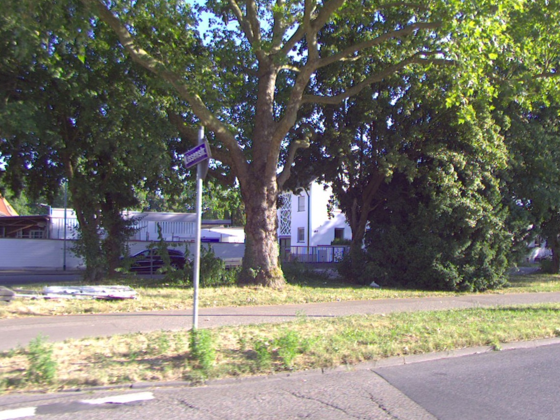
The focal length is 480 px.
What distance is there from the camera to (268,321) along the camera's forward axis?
8.98m

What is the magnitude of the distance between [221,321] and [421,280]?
11.0 m

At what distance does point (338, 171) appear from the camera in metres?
21.6

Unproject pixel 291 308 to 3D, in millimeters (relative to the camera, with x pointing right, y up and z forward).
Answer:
(270, -2200, 11114)

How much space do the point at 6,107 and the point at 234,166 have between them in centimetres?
648

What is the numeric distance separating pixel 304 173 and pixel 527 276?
40.1 feet

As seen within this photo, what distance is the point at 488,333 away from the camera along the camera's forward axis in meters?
7.86

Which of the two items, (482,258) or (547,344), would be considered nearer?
(547,344)

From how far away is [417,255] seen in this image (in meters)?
17.6

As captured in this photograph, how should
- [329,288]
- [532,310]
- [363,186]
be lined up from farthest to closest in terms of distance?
[363,186] > [329,288] > [532,310]

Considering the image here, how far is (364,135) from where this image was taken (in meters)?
19.9

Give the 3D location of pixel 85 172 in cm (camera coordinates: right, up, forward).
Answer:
(-646, 117, 1614)

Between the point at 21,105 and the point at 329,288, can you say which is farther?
the point at 329,288

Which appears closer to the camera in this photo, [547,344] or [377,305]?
[547,344]

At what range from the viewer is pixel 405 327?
7928mm

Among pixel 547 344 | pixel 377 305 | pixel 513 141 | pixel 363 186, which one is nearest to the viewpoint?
pixel 547 344

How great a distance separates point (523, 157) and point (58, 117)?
19.5 meters

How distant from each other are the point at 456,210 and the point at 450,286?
8.69ft

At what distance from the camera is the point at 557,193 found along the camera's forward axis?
2081 centimetres

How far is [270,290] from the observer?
46.2 feet

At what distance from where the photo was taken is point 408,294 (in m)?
14.9

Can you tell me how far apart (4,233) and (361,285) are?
26.6 metres

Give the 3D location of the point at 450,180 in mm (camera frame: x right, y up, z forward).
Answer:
(6121, 1016, 17338)
